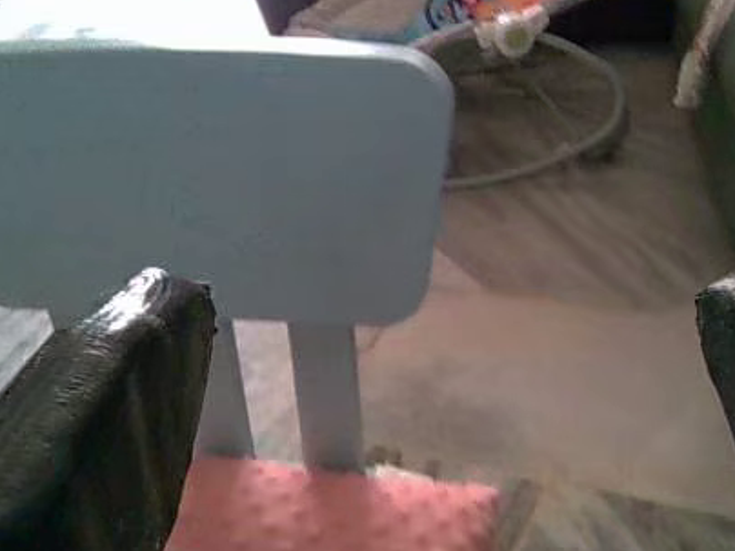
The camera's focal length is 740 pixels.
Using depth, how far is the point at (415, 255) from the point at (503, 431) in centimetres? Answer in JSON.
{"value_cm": 57.7}

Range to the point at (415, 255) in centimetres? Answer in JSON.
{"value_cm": 46.0}

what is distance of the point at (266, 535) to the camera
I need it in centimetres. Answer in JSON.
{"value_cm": 49.7}

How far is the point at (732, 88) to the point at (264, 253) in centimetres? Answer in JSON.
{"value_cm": 79.0}

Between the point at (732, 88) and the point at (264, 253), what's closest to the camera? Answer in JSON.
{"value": "point at (264, 253)"}

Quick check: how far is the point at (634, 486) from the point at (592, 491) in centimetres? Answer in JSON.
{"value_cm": 5.3}

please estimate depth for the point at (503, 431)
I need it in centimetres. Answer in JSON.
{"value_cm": 97.4}

